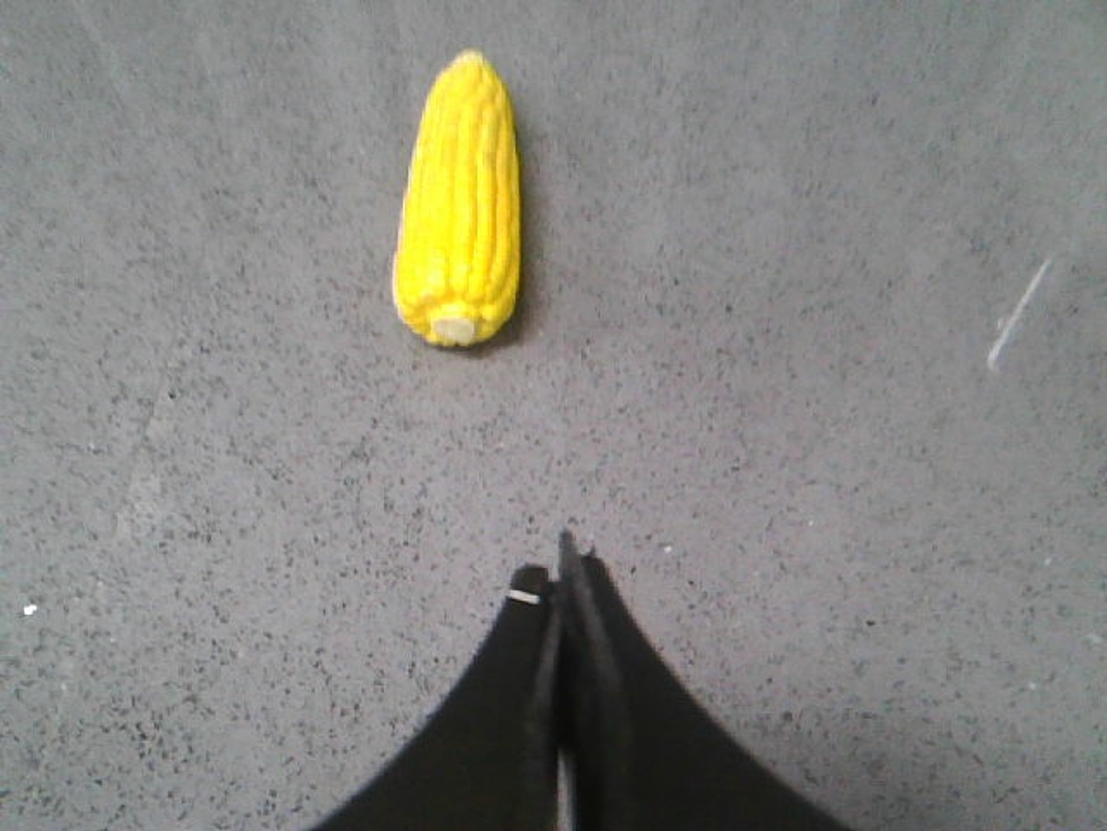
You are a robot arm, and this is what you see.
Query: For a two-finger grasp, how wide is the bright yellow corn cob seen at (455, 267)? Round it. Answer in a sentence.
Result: The bright yellow corn cob seen at (455, 267) is roughly 5cm across.
